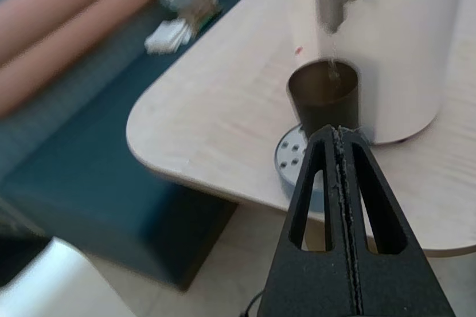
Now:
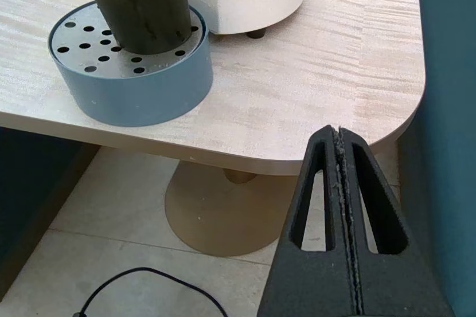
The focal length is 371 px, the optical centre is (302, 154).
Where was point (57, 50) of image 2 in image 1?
[280, 164]
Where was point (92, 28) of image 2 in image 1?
[297, 148]
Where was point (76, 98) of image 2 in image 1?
[287, 193]
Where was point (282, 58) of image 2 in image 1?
[420, 161]
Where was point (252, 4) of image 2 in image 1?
[400, 124]
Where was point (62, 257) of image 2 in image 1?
[227, 263]
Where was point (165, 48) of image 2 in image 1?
hidden
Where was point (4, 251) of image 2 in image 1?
[193, 254]
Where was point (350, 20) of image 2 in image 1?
out of view
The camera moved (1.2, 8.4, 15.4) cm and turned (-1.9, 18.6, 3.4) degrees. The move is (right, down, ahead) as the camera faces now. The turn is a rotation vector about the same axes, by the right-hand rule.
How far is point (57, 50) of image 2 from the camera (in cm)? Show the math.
In image 1: (280, 164)
Lens distortion: small
Corrected for the turn = (280, 164) rotated by (1.9, -18.6, -3.4) degrees = (153, 157)
Parallax in y = 157 - 50 = 107 px
Pixels from centre = 157 - 154 = 3 px
Depth = (focal length · move down - pixels from centre · move ahead) / parallax = (371 · 8.4 - 3 · 15.4) / 107 = (3116.4 - 46.2) / 107 = 3070.2 / 107 = 28.7 cm
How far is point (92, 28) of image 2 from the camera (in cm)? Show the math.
In image 1: (297, 148)
Lens distortion: small
Corrected for the turn = (297, 148) rotated by (1.9, -18.6, -3.4) degrees = (171, 139)
Parallax in y = 139 - 28 = 111 px
Pixels from centre = 139 - 154 = -15 px
Depth = (focal length · move down - pixels from centre · move ahead) / parallax = (371 · 8.4 - (-15) · 15.4) / 111 = (3116.4 - (-231)) / 111 = 3347.4 / 111 = 30.2 cm
